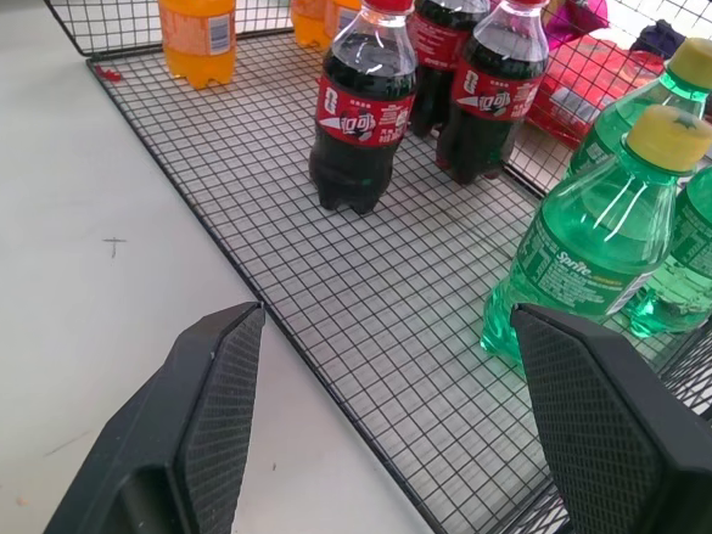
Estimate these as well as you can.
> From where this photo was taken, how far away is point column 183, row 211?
It's about 13.6 in away.
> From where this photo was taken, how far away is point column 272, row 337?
It's about 11.4 in away.
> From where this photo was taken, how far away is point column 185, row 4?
It's about 14.7 in away.
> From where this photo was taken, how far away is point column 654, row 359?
It's about 12.9 in away.
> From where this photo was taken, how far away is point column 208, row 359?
It's about 2.9 in away.
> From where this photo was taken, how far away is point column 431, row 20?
It's about 14.4 in away.
